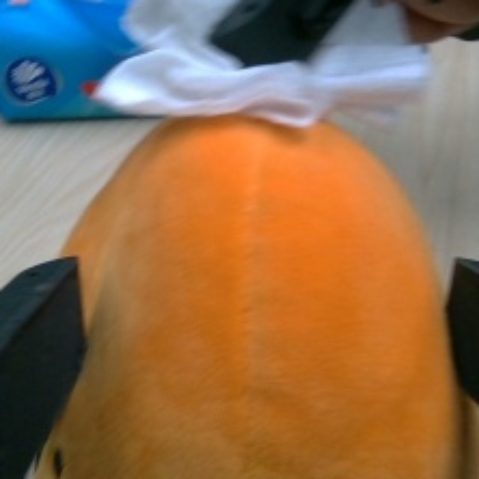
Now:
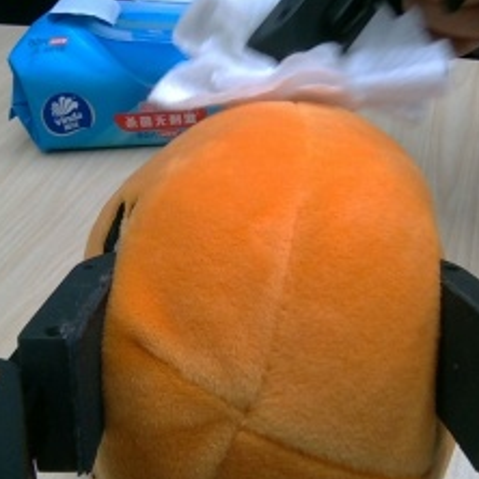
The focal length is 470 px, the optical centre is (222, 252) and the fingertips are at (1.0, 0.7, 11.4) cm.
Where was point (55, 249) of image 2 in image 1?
[17, 226]
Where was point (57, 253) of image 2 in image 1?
[19, 231]
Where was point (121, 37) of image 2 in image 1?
out of view
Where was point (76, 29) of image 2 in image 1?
out of view
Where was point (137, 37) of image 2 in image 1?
out of view
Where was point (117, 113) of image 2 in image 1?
[86, 81]
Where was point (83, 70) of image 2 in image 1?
[47, 33]
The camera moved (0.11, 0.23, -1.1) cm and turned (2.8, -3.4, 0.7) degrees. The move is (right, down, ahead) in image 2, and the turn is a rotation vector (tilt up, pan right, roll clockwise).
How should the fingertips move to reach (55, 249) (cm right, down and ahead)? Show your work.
Same point in image 1: (17, 226)
Lens distortion: small
Corrected for the turn = (17, 226) rotated by (-2.8, 3.4, -0.7) degrees = (49, 252)
Disparity in x = 49 - 55 = -6 px, too small to triangulate
Depth: about 26.4 cm
Right of the camera = (x - centre x) * depth / focal length = (55 - 222) * 26.4 / 470 = -9.4 cm
Down from the camera = (y - centre y) * depth / focal length = (249 - 252) * 26.4 / 470 = -0.2 cm
Offset = (right, down, depth) - fingertips = (-9.4, -0.2, 26.4) - (1.0, 0.7, 11.4) = (-10.4, -0.9, 15.0) cm
Between the fingers? no
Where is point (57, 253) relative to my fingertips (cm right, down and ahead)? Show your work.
Same point in image 1: (19, 231)
Lens distortion: small
Corrected for the turn = (19, 231) rotated by (-2.8, 3.4, -0.7) degrees = (51, 256)
Disparity in x = 51 - 57 = -6 px, too small to triangulate
Depth: about 26.1 cm
Right of the camera = (x - centre x) * depth / focal length = (57 - 222) * 26.1 / 470 = -9.2 cm
Down from the camera = (y - centre y) * depth / focal length = (253 - 252) * 26.1 / 470 = 0.1 cm
Offset = (right, down, depth) - fingertips = (-9.2, 0.1, 26.1) - (1.0, 0.7, 11.4) = (-10.2, -0.6, 14.7) cm
Between the fingers? no
